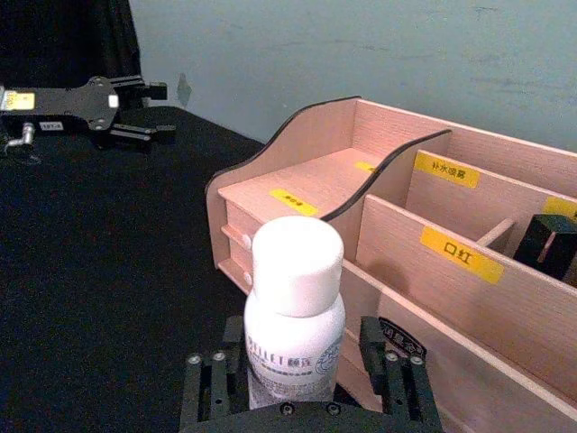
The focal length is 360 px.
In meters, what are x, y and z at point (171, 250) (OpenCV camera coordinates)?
(-0.118, 0.035, 0.365)

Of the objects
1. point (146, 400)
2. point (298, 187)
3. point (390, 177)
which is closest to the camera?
point (146, 400)

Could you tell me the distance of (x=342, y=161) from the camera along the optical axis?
365mm

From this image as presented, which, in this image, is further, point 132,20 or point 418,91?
point 132,20

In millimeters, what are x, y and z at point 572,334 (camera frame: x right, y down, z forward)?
(143, 59, 176)

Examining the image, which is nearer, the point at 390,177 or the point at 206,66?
the point at 390,177

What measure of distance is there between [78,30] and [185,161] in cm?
52.5

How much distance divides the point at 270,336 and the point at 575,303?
0.490 ft

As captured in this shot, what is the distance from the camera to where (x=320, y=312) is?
0.136 meters

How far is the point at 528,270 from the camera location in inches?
7.24

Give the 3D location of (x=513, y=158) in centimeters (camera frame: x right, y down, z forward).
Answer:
(17.5, -4.5, 27.2)

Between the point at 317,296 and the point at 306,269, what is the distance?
14 millimetres

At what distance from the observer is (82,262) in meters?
0.344

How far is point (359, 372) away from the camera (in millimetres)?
238

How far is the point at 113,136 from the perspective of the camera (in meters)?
0.329

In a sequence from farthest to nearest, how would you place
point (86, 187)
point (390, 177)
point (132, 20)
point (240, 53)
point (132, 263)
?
point (132, 20) → point (240, 53) → point (86, 187) → point (132, 263) → point (390, 177)

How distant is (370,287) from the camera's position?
19.7cm

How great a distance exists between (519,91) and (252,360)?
13.61 inches

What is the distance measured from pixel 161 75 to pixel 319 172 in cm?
68.3

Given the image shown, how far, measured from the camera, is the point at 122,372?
0.244m

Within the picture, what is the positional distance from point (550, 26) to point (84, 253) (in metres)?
0.476

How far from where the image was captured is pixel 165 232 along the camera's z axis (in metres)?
0.394
